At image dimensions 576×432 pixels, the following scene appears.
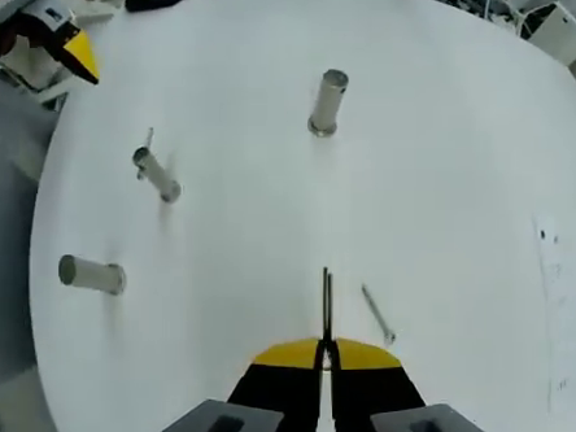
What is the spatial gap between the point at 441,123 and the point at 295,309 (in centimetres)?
24.7

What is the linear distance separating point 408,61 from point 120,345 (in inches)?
17.03

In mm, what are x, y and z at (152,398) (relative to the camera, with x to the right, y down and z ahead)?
(-115, 145, 167)

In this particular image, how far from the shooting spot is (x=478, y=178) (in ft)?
0.798

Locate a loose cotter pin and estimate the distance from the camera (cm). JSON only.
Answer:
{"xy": [379, 315], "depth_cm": 19.6}

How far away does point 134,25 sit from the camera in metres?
0.290

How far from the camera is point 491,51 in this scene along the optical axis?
1.090 feet

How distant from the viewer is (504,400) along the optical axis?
0.561 feet

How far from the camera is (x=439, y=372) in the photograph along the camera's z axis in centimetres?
18.4

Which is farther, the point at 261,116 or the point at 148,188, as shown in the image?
the point at 261,116

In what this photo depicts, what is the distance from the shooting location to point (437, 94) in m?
0.274

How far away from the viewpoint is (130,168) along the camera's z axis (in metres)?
0.223

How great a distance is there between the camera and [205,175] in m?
0.225

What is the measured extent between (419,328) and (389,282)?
4.9cm

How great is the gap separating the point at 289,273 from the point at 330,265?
32 mm

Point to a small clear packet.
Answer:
(550, 253)

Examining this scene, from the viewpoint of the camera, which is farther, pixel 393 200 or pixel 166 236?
pixel 393 200

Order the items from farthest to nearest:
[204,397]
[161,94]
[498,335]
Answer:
[161,94]
[498,335]
[204,397]

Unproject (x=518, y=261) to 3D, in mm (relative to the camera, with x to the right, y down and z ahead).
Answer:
(247, 49, 218)
